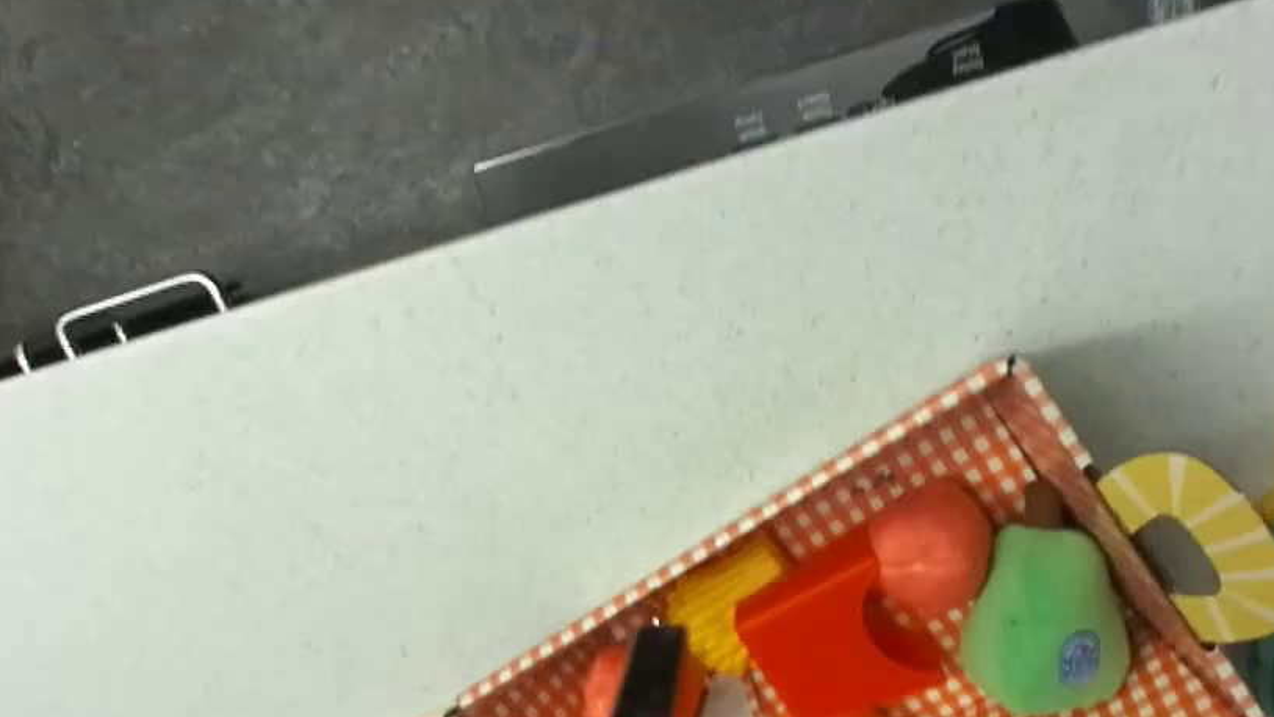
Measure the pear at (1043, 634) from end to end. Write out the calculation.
Physical size ≈ 7.7 cm
Opposite edges: (1039, 525), (1046, 716)
Apparent size = sqrt((1046 - 1039)^2 + (716 - 525)^2) = 191 px
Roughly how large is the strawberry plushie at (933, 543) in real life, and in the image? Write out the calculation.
Physical size ≈ 5.0 cm
Opposite edges: (918, 489), (952, 610)
Apparent size = sqrt((952 - 918)^2 + (610 - 489)^2) = 126 px
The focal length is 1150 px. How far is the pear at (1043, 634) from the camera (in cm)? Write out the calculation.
Depth = focal length * physical size / apparent size = 1150 * 7.7 / 191 = 46.4 cm
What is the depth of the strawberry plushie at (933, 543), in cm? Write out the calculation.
Depth = focal length * physical size / apparent size = 1150 * 5.0 / 126 = 45.6 cm
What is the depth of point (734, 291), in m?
0.478
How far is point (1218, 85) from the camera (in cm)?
42.4
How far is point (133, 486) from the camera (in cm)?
55.1
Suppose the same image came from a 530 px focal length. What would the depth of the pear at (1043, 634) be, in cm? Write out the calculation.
Depth = focal length * physical size / apparent size = 530 * 7.7 / 191 = 21.4 cm
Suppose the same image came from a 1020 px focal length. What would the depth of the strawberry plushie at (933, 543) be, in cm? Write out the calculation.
Depth = focal length * physical size / apparent size = 1020 * 5.0 / 126 = 40.5 cm
